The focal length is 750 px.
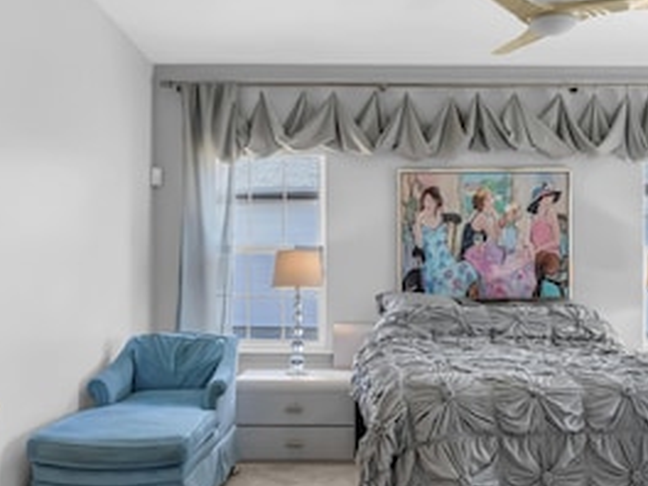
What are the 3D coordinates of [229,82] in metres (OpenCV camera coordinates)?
(-0.64, -1.10, 5.22)

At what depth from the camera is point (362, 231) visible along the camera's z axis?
5.25 metres

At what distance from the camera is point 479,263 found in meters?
5.12

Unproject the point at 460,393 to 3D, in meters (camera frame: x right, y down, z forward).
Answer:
(0.56, 0.62, 3.00)

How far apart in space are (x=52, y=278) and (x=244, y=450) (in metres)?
1.64

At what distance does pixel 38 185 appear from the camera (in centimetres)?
350

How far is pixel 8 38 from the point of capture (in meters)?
3.18

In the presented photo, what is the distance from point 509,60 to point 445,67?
0.44 m

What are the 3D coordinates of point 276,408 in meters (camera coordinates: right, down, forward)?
(-0.29, 1.02, 4.55)

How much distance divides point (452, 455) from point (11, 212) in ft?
6.93

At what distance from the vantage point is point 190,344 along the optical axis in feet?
14.4

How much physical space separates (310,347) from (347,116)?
1625mm

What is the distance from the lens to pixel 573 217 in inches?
204

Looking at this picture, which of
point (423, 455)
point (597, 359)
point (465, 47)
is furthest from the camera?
point (465, 47)

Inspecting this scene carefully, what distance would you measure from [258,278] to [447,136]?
166 centimetres

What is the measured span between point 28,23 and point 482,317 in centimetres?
300

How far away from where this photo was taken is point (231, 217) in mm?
5236

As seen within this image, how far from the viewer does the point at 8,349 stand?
3.17m

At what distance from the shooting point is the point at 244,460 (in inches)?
179

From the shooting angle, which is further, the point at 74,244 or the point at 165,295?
the point at 165,295

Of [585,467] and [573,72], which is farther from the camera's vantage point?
[573,72]

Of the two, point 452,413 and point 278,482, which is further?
point 278,482

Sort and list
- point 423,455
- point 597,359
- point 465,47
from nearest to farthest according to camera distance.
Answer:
point 423,455
point 597,359
point 465,47
